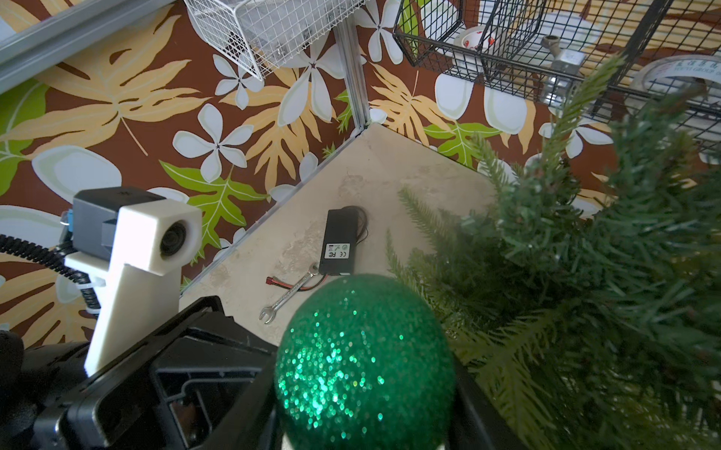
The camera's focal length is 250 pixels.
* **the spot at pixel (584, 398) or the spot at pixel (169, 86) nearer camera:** spot at pixel (584, 398)
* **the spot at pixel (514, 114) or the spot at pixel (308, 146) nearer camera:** spot at pixel (514, 114)
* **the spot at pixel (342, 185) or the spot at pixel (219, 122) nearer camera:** spot at pixel (219, 122)
